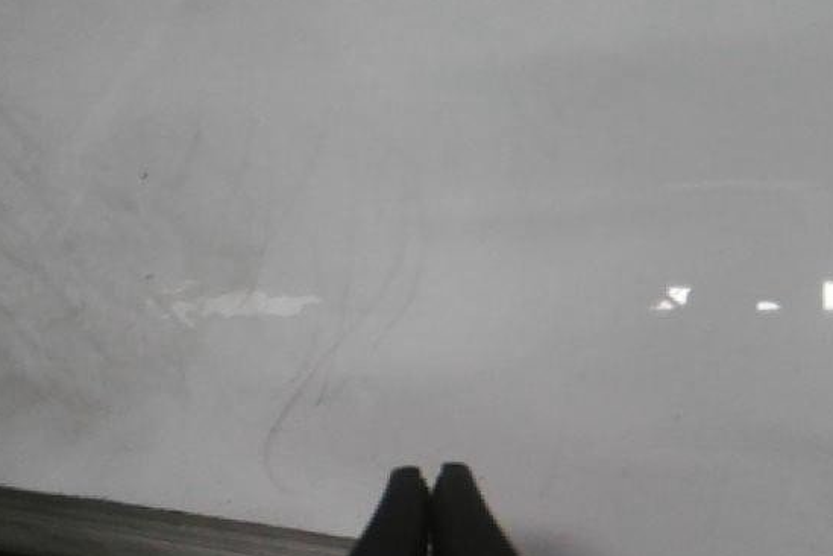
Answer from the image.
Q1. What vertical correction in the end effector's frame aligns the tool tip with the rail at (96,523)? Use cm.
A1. Down: 7.0 cm

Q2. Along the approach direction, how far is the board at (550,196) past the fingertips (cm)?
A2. 7.1 cm

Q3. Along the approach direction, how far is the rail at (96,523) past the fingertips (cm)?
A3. 9.7 cm

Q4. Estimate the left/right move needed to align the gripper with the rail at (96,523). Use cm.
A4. Left: 10.3 cm

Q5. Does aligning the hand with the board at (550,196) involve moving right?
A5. Yes

